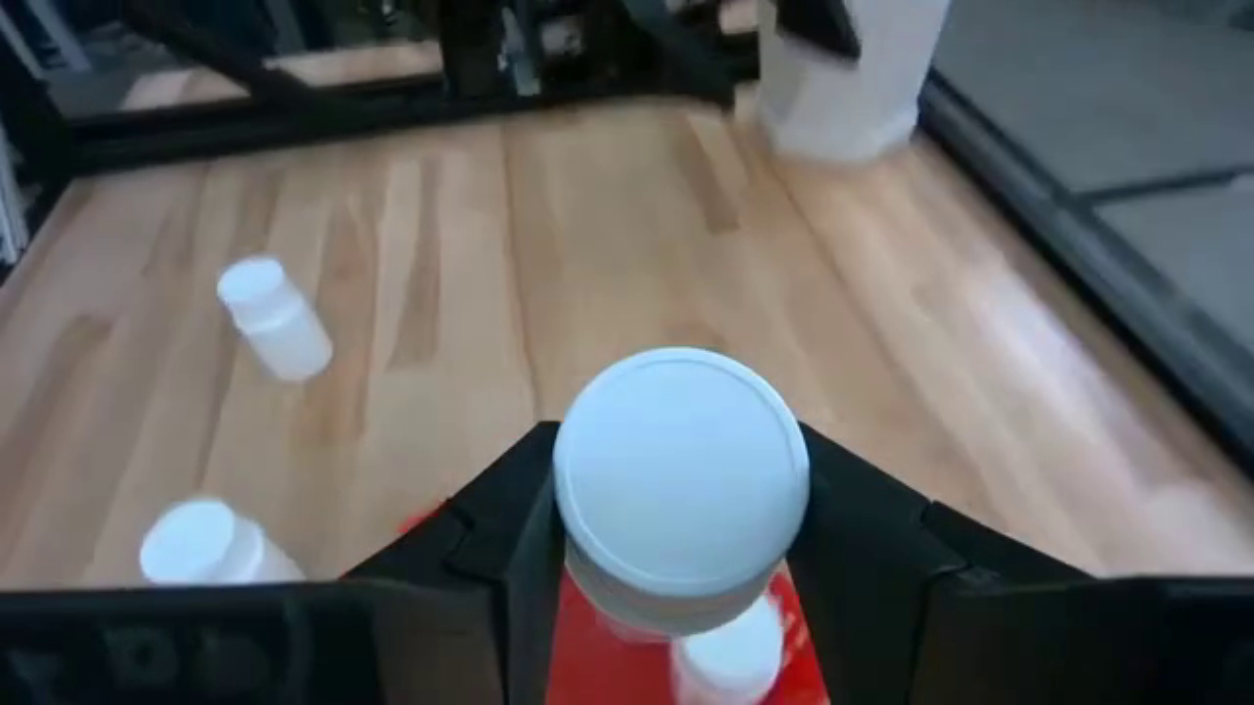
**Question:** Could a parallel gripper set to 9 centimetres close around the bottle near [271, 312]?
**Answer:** yes

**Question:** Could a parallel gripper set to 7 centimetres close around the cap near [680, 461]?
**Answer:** yes

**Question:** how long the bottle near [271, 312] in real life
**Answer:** 7.8 centimetres

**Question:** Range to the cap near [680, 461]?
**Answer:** 8.6 centimetres

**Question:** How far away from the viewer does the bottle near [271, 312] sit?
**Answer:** 35.3 centimetres

